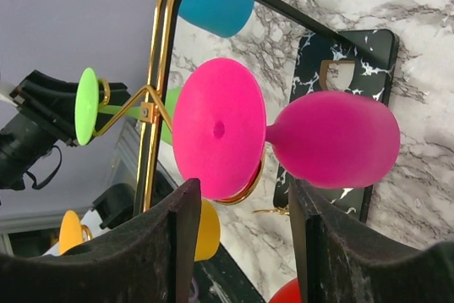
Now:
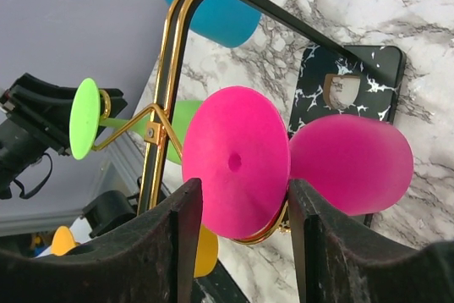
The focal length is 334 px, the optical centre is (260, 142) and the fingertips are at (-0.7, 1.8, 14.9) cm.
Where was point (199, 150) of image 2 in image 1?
[186, 121]
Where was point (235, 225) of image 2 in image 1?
[219, 186]
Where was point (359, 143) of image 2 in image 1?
[345, 118]
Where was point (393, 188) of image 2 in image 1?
[379, 161]
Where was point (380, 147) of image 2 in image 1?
[366, 122]
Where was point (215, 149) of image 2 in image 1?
[201, 119]
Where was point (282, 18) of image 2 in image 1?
[276, 6]
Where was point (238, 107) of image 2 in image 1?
[221, 78]
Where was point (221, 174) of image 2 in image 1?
[206, 141]
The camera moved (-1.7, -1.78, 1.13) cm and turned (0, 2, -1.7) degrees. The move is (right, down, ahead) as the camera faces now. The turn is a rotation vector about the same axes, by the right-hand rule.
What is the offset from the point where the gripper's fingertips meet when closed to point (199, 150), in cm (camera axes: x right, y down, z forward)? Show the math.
Match in image 1: (186, 121)
Lens distortion: small
Corrected for the turn = (186, 121) rotated by (0, -2, 1.7) degrees = (174, 118)
Parallax in y = 118 − 150 = -32 px
Pixels from centre = 118 − 142 = -24 px
Depth = (focal length × move down − pixels from centre × move ahead) ÷ parallax = (334 × (-1.78) − (-24) × 1.13) ÷ (-32) = (-594.52 − (-27.12)) ÷ (-32) = -567.4 ÷ (-32) = 17.7 cm
Right of the camera = (x − centre x) × depth ÷ focal length = (199 − 260) × 17.7 ÷ 334 = -3.2 cm
Down from the camera = (y − centre y) × depth ÷ focal length = (150 − 142) × 17.7 ÷ 334 = 0.4 cm
From the fingertips = (right, down, depth) − fingertips = (-3.2, 0.4, 17.7) − (-0.7, 1.8, 14.9) = (-2.5, -1.4, 2.8) cm
Would the fingertips close on that exact spot? no
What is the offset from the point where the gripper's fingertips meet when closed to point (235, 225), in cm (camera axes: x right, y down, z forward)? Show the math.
Match in image 1: (219, 186)
Lens distortion: small
Corrected for the turn = (219, 186) rotated by (0, -2, 1.7) degrees = (206, 185)
Parallax in y = 185 − 225 = -40 px
Pixels from centre = 185 − 142 = 43 px
Depth = (focal length × move down − pixels from centre × move ahead) ÷ parallax = (334 × (-1.78) − 43 × 1.13) ÷ (-40) = (-594.52 − 48.59) ÷ (-40) = -643.11 ÷ (-40) = 16.1 cm
Right of the camera = (x − centre x) × depth ÷ focal length = (235 − 260) × 16.1 ÷ 334 = -1.2 cm
Down from the camera = (y − centre y) × depth ÷ focal length = (225 − 142) × 16.1 ÷ 334 = 4.0 cm
From the fingertips = (right, down, depth) − fingertips = (-1.2, 4.0, 16.1) − (-0.7, 1.8, 14.9) = (-0.5, 2.2, 1.2) cm
Would the fingertips close on that exact spot? no
